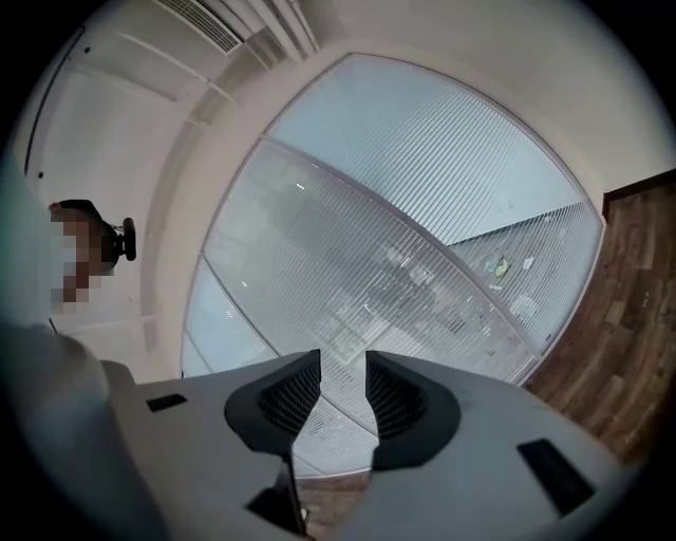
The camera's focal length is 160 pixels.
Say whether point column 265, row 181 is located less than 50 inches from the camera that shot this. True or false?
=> True.
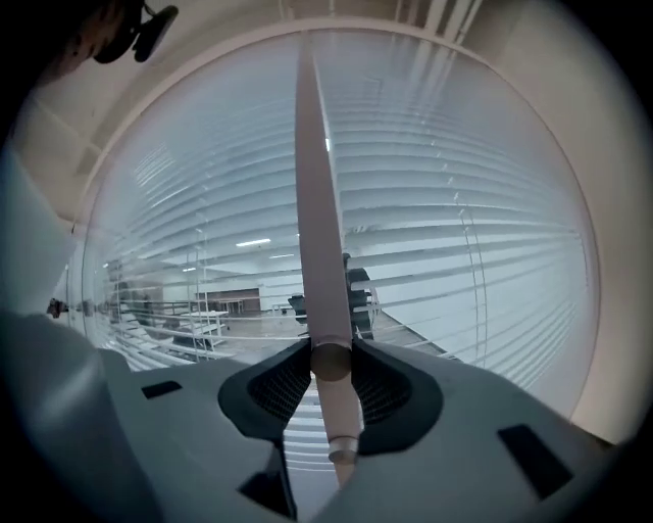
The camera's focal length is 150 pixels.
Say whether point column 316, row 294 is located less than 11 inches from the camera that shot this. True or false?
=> True.
